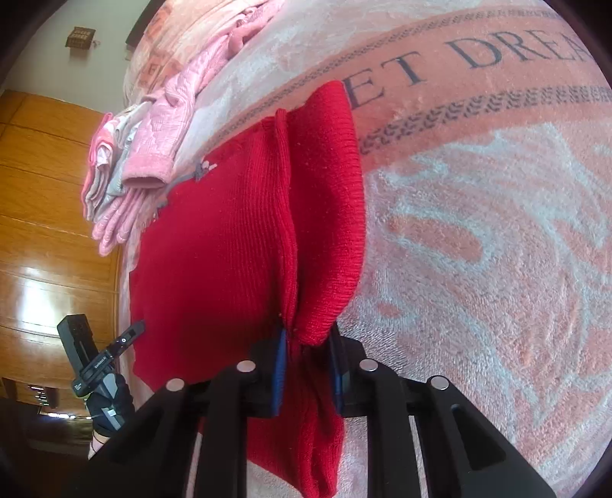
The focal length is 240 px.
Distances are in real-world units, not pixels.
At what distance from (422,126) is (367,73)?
0.238 ft

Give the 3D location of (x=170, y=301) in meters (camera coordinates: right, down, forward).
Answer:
(-0.143, 0.043, 0.214)

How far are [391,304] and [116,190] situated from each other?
58.8 cm

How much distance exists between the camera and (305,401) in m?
0.104

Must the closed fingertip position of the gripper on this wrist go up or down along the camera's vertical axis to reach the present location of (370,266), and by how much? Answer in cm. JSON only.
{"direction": "up", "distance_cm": 3.4}

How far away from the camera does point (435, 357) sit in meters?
0.080

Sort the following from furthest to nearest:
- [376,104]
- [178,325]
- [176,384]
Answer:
[178,325] > [376,104] > [176,384]

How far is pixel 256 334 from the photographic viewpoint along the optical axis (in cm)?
13.0

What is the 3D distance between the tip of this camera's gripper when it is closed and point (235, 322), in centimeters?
4.8

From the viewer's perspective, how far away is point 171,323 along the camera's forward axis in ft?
0.682

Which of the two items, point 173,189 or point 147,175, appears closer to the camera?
point 173,189

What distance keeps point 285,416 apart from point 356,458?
0.046 m

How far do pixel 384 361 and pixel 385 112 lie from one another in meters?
0.132

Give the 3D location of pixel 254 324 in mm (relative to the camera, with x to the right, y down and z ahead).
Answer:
(-30, 37, 132)

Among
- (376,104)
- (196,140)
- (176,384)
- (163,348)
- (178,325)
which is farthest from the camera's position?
(196,140)

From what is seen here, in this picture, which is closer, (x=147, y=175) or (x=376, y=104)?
(x=376, y=104)

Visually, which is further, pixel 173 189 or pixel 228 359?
pixel 173 189

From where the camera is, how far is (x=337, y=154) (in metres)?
0.107

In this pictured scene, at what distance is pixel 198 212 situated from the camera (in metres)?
0.201

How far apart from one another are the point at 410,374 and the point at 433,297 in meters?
0.034

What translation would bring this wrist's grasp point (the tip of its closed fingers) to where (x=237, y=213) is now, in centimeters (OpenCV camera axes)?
(-4.7, -6.8, 2.2)

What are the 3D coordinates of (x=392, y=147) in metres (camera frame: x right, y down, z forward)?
(0.045, -0.059, 0.106)

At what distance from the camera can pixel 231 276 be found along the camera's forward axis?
0.148 m

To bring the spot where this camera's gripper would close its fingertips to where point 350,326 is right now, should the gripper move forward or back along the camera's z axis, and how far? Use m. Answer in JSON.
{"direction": "back", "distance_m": 0.022}

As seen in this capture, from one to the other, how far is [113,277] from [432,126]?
1986mm

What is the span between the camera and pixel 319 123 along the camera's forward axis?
4.45 inches

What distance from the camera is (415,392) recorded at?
0.068m
